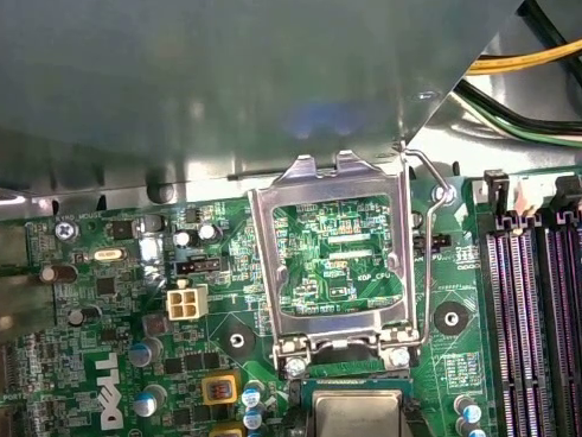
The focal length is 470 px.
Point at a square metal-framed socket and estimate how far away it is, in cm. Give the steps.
Location: (300, 336)
Opposite edges: (262, 267), (411, 256)
Span in the image = √((411 - 262)² + (267 - 256)²) = 149 px
Real span ≈ 4.7 cm
Depth = focal length × real span / span in the image = 470 × 4.7 / 149 = 14.8 cm
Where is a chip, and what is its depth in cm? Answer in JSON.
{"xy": [106, 284], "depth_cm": 16.3}
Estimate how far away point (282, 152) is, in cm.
13.8
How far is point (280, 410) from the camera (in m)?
0.164
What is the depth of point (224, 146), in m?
0.124
